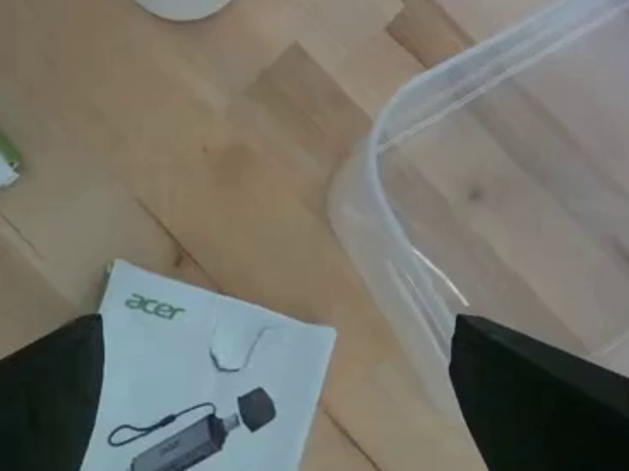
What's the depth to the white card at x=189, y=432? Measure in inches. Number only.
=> 7.5
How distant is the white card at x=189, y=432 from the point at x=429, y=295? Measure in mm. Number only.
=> 106
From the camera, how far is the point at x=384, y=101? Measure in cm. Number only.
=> 22.9
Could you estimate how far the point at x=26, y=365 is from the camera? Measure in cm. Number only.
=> 7.5
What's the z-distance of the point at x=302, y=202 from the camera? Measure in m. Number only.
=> 0.219
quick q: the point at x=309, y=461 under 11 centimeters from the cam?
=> No
